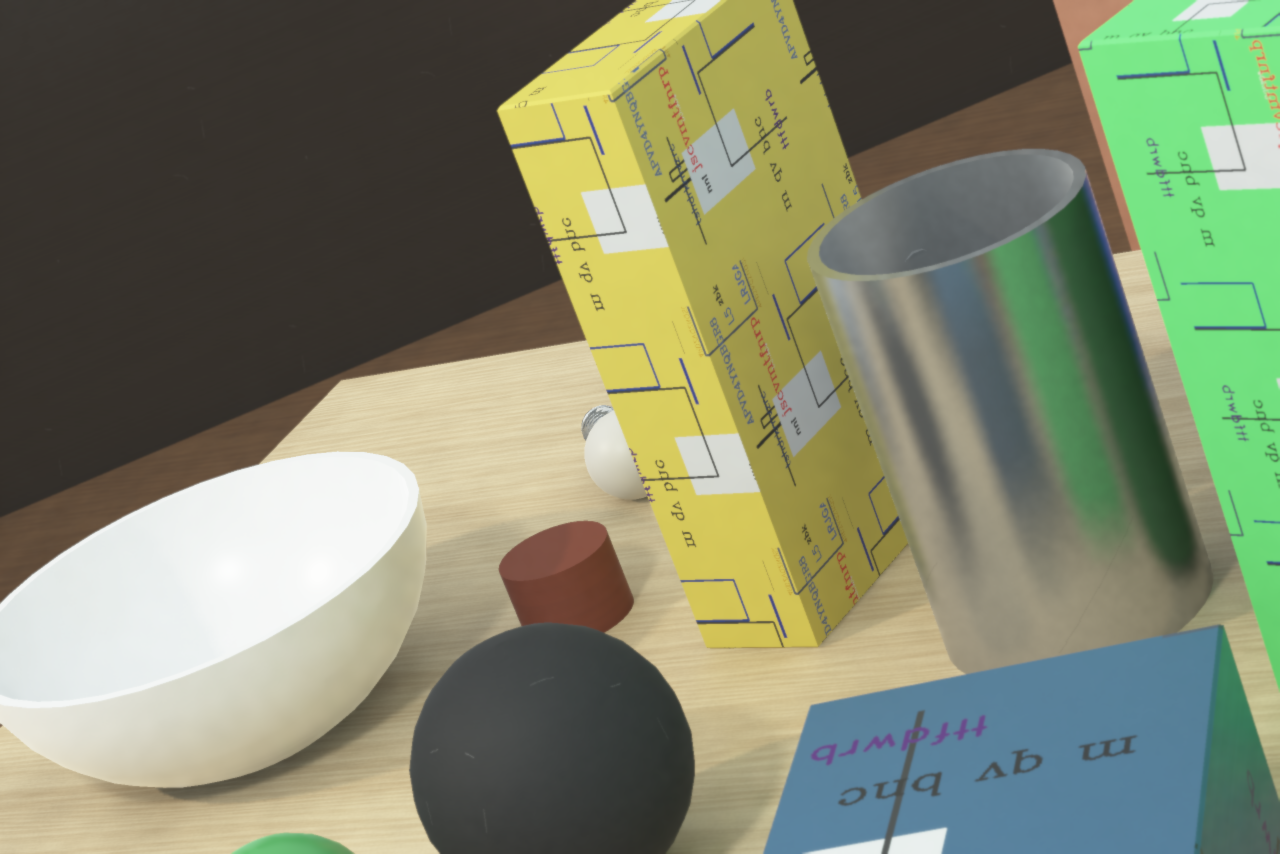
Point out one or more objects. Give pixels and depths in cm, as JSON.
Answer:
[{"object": "cylinder", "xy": [567, 577], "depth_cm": 86.3}, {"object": "ball", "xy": [552, 748], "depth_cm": 70.3}]

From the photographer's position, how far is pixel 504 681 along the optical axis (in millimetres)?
713

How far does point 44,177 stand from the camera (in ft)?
12.958

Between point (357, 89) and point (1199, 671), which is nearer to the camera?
point (1199, 671)

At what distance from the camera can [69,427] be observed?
4055 mm

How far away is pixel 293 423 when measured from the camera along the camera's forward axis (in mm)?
4004

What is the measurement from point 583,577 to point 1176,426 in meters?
0.168

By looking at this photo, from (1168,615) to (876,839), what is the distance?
0.181 meters

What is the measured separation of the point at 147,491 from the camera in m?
3.966

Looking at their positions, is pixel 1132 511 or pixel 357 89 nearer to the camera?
pixel 1132 511

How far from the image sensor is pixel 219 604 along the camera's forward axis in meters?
0.937

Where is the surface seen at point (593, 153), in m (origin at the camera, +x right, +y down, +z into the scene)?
(-0.011, -0.067, 0.772)

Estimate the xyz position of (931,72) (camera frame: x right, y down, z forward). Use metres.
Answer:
(0.387, -0.471, 4.174)

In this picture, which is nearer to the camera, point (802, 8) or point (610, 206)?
point (610, 206)

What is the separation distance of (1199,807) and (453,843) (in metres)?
0.207

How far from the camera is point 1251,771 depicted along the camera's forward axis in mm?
622

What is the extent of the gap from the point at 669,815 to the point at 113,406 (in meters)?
3.412

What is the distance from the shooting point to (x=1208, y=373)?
0.647 m
